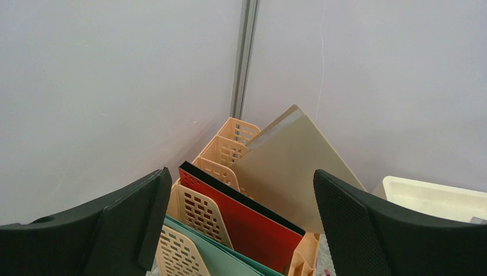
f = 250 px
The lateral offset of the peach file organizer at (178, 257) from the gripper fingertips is 11.5cm to the left.
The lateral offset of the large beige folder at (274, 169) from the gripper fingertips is 5.7cm to the right.
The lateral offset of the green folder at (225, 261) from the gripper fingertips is 2.5cm to the left.
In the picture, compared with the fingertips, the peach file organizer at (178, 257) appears lower.
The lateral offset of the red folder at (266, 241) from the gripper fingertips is 4.0cm to the right.
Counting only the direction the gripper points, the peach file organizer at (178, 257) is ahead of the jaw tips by 4.0cm.
